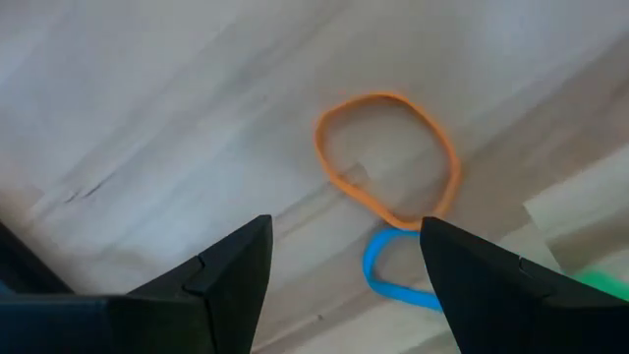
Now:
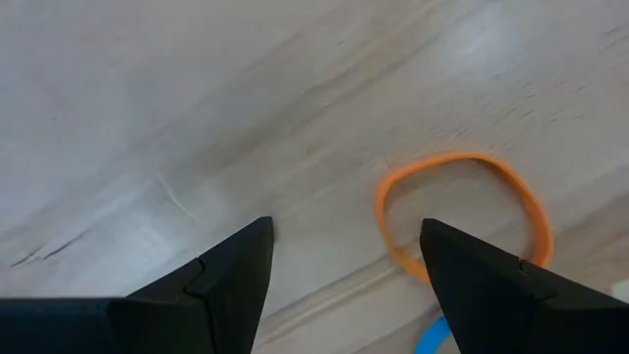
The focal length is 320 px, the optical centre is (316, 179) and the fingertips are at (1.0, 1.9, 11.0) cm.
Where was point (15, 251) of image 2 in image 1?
[66, 190]
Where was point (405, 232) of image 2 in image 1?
[343, 161]
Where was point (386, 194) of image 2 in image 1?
[321, 131]
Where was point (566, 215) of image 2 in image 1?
[470, 142]
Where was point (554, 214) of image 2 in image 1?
[459, 142]
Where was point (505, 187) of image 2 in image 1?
[414, 120]
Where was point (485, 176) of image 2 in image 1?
[396, 112]
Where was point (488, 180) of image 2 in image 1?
[400, 115]
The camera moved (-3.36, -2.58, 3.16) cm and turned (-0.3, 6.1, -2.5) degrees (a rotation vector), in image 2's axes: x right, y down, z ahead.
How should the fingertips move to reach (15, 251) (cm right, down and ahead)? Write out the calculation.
In image 1: (66, 190)
Lens distortion: small
Without the rotation = (66, 190) rotated by (0.3, -6.1, 2.5) degrees = (6, 177)
Shift in y = 177 − 251 = -74 px
Pixels from centre = 177 − 179 = -2 px
Depth = (focal length × move down − pixels from centre × move ahead) / shift = (320 × (-2.58) − (-2) × 3.16) / (-74) = (-825.6 − (-6.32)) / (-74) = -819.28 / (-74) = 11.1 cm
Right of the camera ≈ -10.6 cm
Down from the camera ≈ 2.5 cm
Offset = (right, down, depth) − fingertips = (-10.6, 2.5, 11.1) − (1.0, 1.9, 11.0) = (-11.6, 0.6, 0.1) cm
Between the fingers? no
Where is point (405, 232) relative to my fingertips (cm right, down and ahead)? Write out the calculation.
In image 1: (343, 161)
Lens distortion: small
Without the rotation = (343, 161) rotated by (0.3, -6.1, 2.5) degrees = (310, 160)
Shift in x = 310 − 405 = -95 px
Pixels from centre = 310 − 316 = -6 px
Depth = (focal length × move right − pixels from centre × move ahead) / shift = (320 × (-3.36) − (-6) × 3.16) / (-95) = (-1075.2 − (-18.96)) / (-95) = -1056.24 / (-95) = 11.1 cm
Right of the camera = (x − centre x) × depth / focal length = (405 − 316) × 11.1 / 320 = 3.1 cm
Down from the camera = (y − centre y) × depth / focal length = (232 − 179) × 11.1 / 320 = 1.8 cm
Offset = (right, down, depth) − fingertips = (3.1, 1.8, 11.1) − (1.0, 1.9, 11.0) = (2.1, -0.1, 0.1) cm
Between the fingers? maybe
